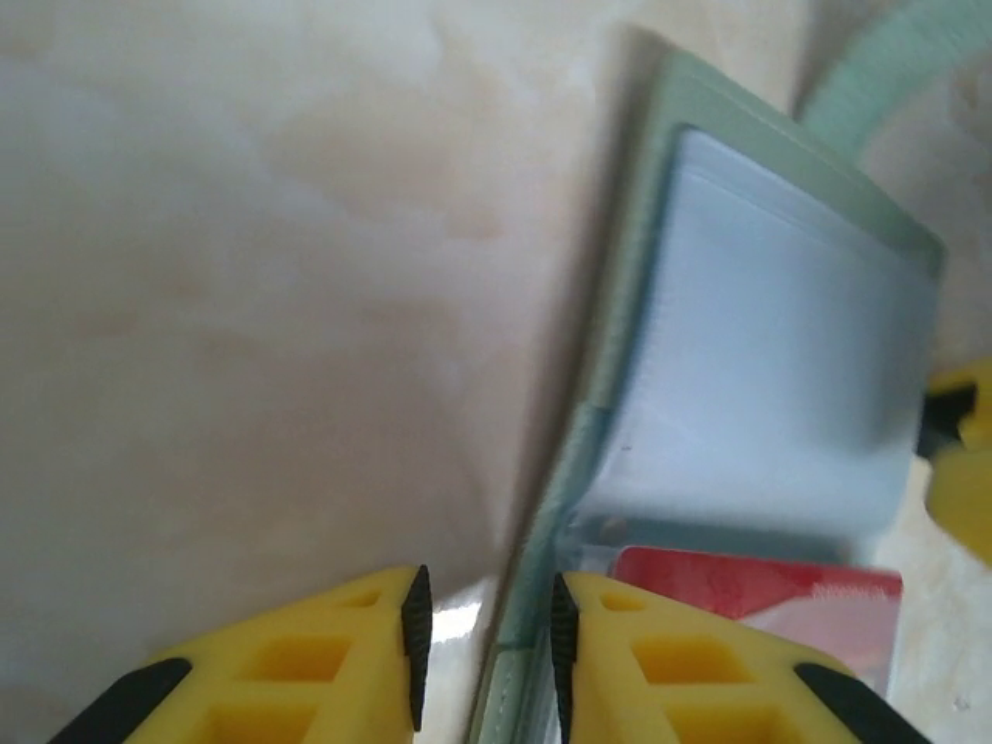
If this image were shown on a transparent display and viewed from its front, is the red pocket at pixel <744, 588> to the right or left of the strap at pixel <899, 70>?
left
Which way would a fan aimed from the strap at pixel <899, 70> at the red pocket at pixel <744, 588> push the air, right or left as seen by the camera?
left
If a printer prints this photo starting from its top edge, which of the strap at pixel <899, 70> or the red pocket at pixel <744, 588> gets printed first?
the strap
